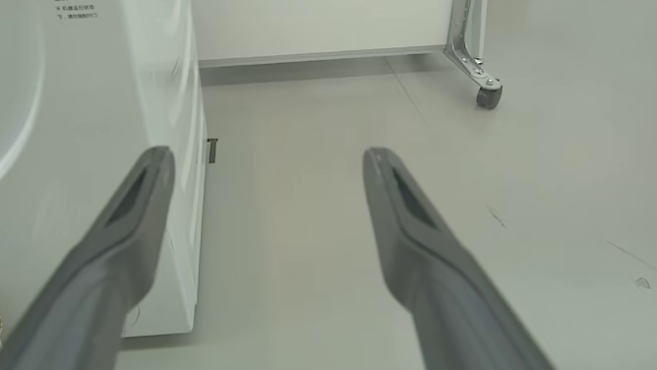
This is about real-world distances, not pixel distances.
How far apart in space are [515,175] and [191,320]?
2.033 feet

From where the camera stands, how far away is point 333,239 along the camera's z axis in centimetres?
75.8

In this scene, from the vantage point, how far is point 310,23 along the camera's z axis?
1064 millimetres

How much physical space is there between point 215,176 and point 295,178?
0.148 meters

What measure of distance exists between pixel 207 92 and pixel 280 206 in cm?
46.8

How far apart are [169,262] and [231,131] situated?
55.7 centimetres

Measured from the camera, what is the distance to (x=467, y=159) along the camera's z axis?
3.085ft

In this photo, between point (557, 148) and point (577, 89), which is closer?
point (557, 148)

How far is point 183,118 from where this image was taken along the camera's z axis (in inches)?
23.06

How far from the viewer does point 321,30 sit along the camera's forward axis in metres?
1.081

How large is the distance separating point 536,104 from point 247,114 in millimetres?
630

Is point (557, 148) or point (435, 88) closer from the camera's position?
point (557, 148)

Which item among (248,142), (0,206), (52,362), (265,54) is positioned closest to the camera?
(52,362)

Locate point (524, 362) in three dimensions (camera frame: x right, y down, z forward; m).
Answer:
(0.025, 0.023, 0.067)

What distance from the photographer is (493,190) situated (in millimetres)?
870

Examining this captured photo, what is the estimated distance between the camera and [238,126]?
101.8 centimetres

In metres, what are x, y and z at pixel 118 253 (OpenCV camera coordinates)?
(-0.035, 0.011, 0.076)

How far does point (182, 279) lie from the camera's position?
1.717 feet

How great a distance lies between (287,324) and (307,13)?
0.701 m

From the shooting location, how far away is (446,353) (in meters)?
0.072

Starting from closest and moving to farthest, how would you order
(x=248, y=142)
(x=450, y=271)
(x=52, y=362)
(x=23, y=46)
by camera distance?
(x=52, y=362), (x=450, y=271), (x=23, y=46), (x=248, y=142)

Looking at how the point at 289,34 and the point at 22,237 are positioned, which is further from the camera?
the point at 289,34

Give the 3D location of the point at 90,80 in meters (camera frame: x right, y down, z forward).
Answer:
(-0.185, -0.081, 0.346)
